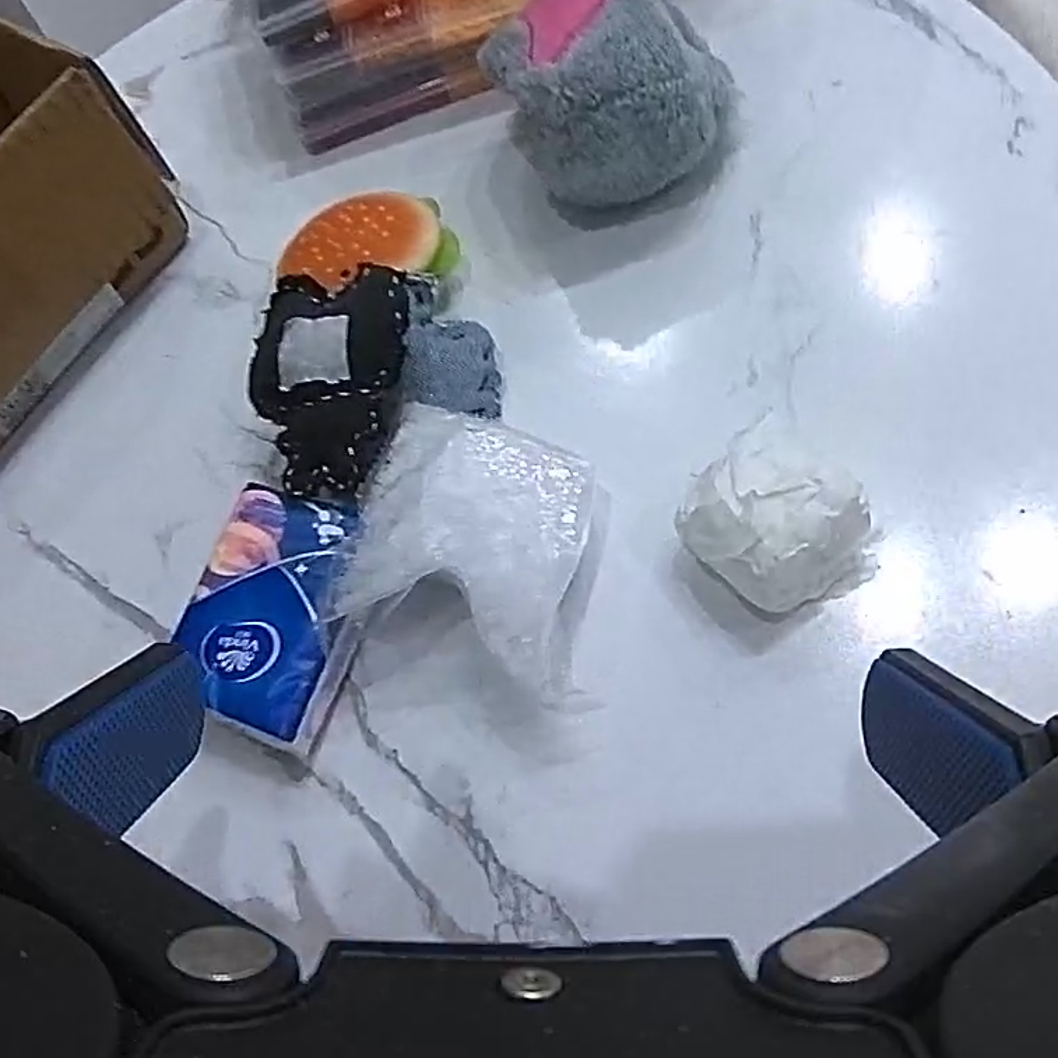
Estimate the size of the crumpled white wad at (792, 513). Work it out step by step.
True size ≈ 4.3 cm
Edge pixels: (724, 583), (840, 466)
Size in pixels = sqrt((840 - 724)^2 + (583 - 466)^2) = 165 px
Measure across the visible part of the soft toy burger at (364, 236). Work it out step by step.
True size ≈ 5.6 cm
Edge pixels: (282, 253), (439, 222)
Size in pixels = sqrt((439 - 282)^2 + (253 - 222)^2) = 160 px
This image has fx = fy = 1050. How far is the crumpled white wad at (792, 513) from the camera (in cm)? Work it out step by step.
Depth = focal length * true size / size in pixels = 1050 * 4.3 / 165 = 27.4 cm
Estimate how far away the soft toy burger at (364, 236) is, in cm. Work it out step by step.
Depth = focal length * true size / size in pixels = 1050 * 5.6 / 160 = 36.8 cm
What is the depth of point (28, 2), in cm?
100.9
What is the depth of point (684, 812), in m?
0.252
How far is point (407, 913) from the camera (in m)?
0.252
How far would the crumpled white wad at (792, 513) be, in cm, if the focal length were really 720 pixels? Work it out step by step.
Depth = focal length * true size / size in pixels = 720 * 4.3 / 165 = 18.8 cm
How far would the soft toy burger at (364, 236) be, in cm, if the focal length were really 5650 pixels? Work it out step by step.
Depth = focal length * true size / size in pixels = 5650 * 5.6 / 160 = 197.7 cm
